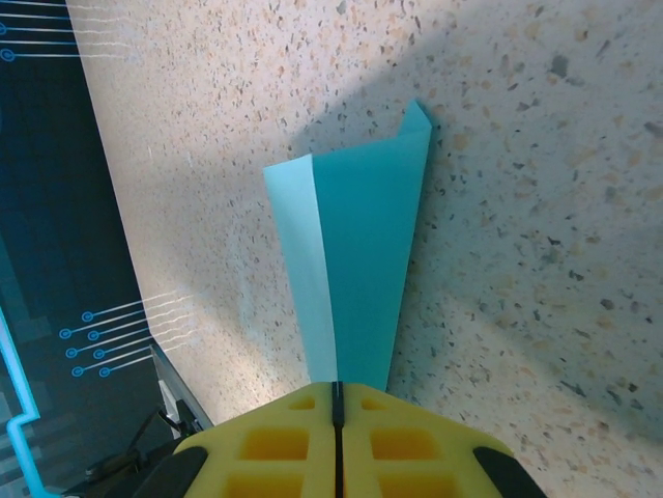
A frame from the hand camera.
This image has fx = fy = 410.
From the viewpoint of this photo, the spot at pixel (560, 296) is 8.8 centimetres away.
The segment joining the spot at pixel (93, 108) and the spot at pixel (624, 23) has a length of 73.0 centimetres.
Along the camera's viewing axis, the spot at pixel (86, 330) is 71.4 centimetres out.
Measured from the camera, the spot at pixel (94, 236) is 70.5 centimetres away.
The distance from the camera to the spot at pixel (238, 306) is 27.4 centimetres.
